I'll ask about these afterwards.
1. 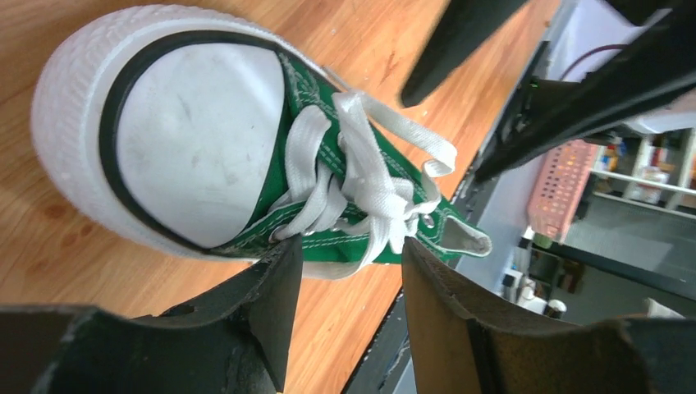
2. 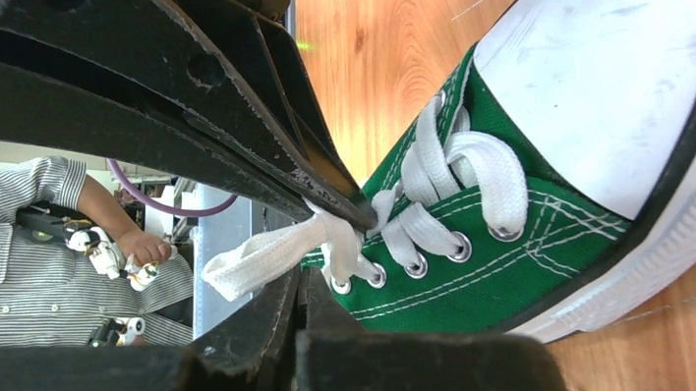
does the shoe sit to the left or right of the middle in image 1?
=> left
